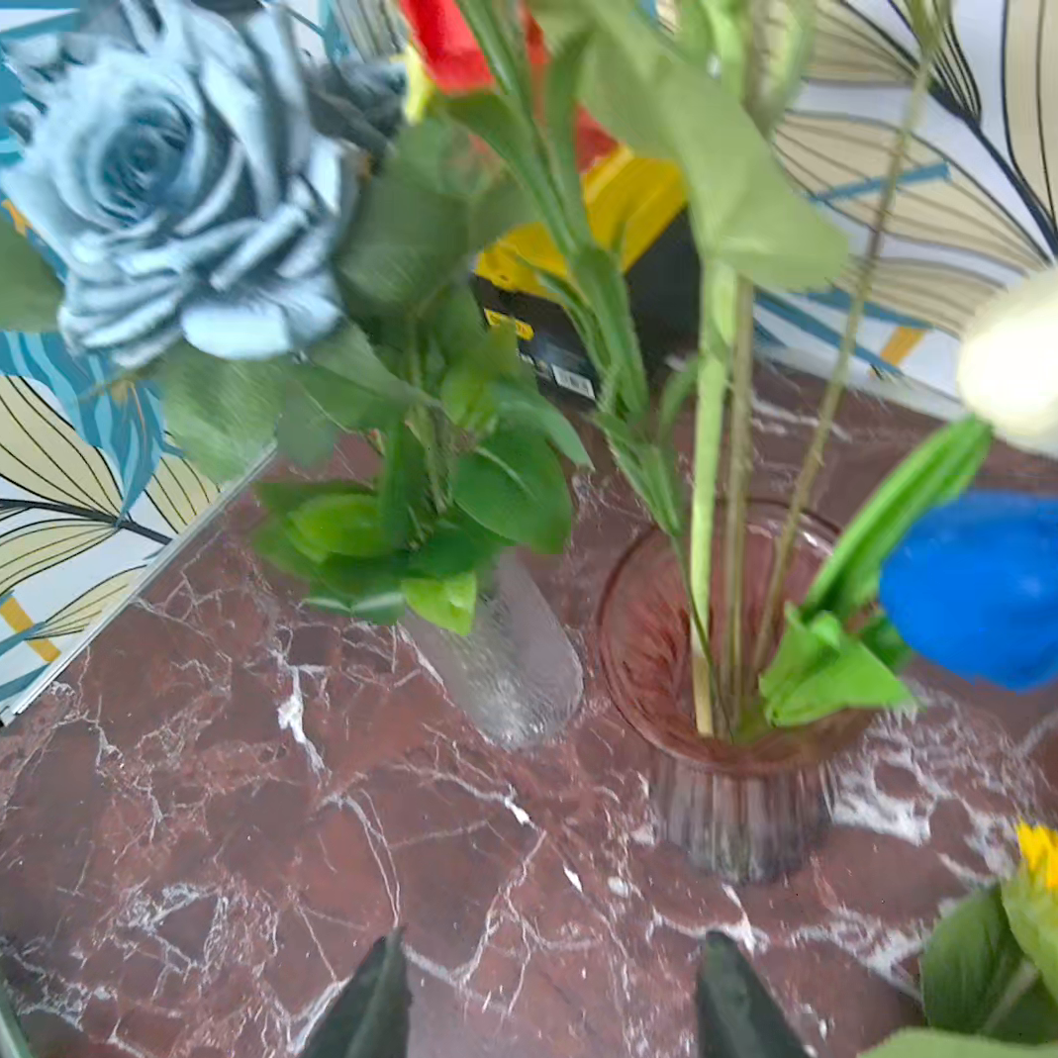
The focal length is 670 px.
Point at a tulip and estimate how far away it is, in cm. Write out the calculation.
Location: (995, 579)
Edge pixels: (966, 676), (1029, 497)
Span in the image = √((1029 - 966)² + (676 - 497)²) = 190 px
Physical span ≈ 3.6 cm
Distance from the camera = focal length · physical span / span in the image = 670 · 3.6 / 190 = 12.7 cm
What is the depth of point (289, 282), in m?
0.173
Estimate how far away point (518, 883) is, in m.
0.415
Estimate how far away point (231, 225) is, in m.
0.164
